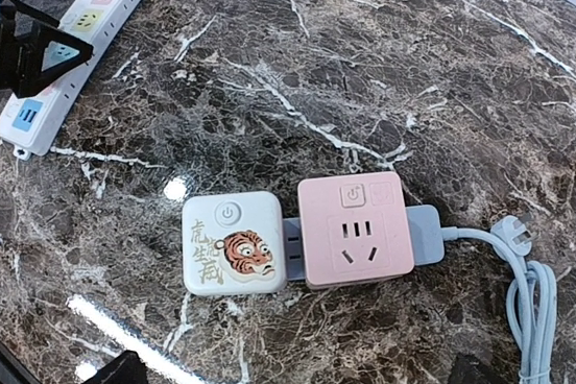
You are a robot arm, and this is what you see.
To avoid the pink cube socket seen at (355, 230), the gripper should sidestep left.
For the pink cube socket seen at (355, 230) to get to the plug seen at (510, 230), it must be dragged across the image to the right.
